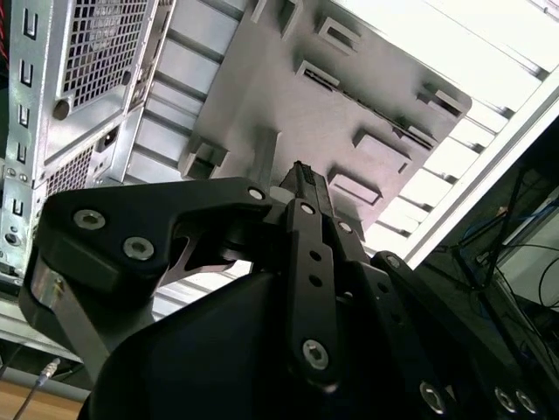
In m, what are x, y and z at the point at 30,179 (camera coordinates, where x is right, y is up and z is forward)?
(-0.134, 0.015, 0.185)

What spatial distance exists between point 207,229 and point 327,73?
22.1cm

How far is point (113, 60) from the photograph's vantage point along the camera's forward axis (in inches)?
8.60

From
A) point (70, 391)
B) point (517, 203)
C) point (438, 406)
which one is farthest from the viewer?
point (517, 203)

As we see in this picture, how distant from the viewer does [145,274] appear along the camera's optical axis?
0.070 m

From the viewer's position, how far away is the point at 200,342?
0.212 ft

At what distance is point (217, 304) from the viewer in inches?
2.94

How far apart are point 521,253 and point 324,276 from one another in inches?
58.32

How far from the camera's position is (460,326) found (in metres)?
0.098

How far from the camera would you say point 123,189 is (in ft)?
0.283

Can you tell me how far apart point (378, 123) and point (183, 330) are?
0.995 ft

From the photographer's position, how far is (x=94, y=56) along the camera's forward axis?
0.193 m

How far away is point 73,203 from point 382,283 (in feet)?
0.262

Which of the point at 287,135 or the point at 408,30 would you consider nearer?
the point at 408,30

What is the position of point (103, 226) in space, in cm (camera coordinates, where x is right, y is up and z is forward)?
(-3.8, -0.4, 7.5)

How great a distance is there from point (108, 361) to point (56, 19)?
153mm

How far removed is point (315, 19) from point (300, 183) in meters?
0.199

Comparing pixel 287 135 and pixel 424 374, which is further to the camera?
pixel 287 135

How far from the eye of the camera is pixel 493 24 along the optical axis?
0.934 ft

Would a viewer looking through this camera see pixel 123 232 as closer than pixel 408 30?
Yes

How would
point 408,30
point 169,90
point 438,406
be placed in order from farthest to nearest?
point 169,90 → point 408,30 → point 438,406

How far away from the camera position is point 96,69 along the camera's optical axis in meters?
0.200

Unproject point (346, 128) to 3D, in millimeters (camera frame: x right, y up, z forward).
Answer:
(65, 76, 331)
